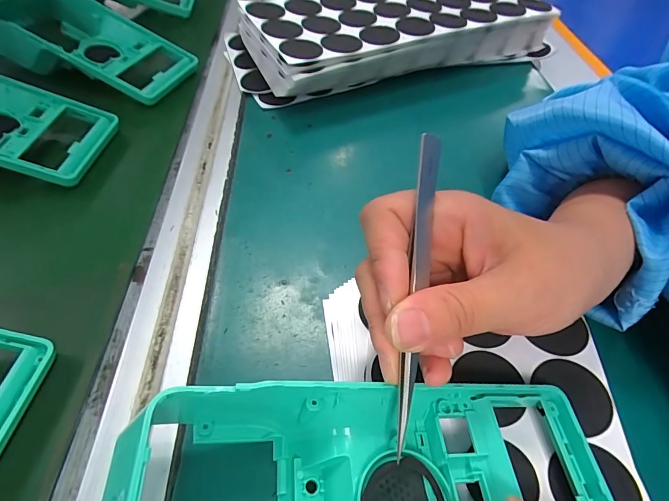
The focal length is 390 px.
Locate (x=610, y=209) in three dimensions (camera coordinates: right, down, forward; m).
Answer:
(0.135, -0.020, 0.192)

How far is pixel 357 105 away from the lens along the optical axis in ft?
1.18

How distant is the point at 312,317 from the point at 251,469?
7.8 cm

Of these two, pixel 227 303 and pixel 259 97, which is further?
pixel 259 97

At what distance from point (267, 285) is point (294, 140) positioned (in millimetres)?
141

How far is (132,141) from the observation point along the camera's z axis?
34.0 cm

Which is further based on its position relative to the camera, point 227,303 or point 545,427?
point 227,303

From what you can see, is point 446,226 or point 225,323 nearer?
point 446,226

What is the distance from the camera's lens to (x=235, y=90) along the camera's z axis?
365mm

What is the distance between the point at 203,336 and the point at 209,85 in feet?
0.86

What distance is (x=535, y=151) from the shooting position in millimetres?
232

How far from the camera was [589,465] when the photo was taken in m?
0.16

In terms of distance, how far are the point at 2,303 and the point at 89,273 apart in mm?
69

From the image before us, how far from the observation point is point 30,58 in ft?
1.17

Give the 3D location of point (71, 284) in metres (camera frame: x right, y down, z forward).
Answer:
(-0.251, 0.033, 0.375)

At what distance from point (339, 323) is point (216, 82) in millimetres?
281

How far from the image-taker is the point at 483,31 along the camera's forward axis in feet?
1.23

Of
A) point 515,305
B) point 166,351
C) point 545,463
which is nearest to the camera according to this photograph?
point 515,305

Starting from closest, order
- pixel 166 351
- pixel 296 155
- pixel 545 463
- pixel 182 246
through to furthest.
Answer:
1. pixel 545 463
2. pixel 166 351
3. pixel 182 246
4. pixel 296 155

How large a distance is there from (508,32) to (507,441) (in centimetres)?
38.8

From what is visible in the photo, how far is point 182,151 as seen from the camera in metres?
0.31

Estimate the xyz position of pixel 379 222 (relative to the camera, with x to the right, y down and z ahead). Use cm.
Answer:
(1.7, -1.1, 14.8)

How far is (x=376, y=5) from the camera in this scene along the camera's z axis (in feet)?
1.24
